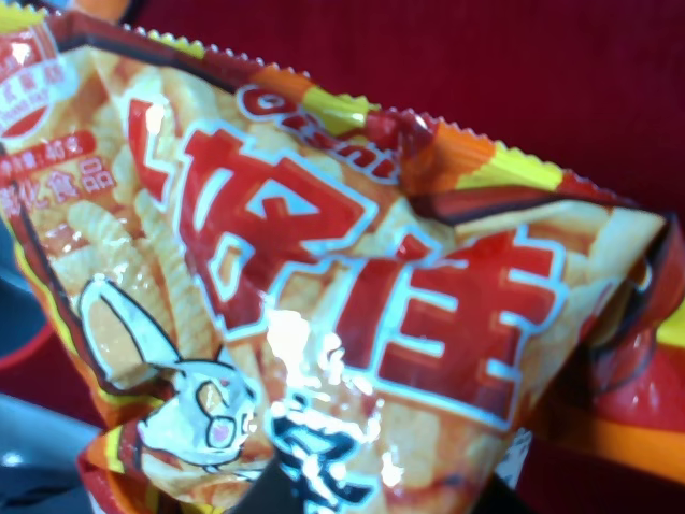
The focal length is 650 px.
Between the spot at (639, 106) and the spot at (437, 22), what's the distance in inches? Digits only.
3.1
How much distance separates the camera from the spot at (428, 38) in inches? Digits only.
9.8
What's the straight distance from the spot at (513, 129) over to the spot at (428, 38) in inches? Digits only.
1.9
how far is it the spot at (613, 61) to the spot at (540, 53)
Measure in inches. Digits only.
1.0
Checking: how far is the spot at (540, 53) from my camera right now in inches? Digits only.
9.4
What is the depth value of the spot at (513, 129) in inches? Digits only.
9.8
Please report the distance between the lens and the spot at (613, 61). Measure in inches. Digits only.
9.1
